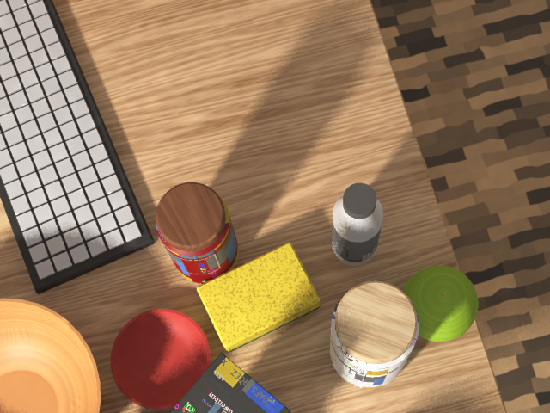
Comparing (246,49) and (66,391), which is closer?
(66,391)

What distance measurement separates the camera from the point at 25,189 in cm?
102.4

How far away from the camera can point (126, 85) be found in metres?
1.072

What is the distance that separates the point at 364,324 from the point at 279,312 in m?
0.146

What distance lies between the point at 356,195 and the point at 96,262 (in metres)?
0.293

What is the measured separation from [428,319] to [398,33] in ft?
3.521

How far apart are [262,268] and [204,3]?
32.6 cm

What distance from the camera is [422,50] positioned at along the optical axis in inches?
73.93

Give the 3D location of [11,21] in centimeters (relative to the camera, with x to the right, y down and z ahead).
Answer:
(-29.3, -20.5, 108.3)

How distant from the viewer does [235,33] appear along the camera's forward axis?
108.6 cm

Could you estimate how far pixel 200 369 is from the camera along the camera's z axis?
37.78 inches

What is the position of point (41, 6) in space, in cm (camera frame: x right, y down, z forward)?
(-26.0, -22.3, 108.8)

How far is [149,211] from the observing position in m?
1.026

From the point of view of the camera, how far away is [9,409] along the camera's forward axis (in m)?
0.964

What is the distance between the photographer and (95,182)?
1.020 m

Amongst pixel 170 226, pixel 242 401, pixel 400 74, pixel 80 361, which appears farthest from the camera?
pixel 400 74

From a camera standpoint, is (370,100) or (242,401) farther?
(370,100)
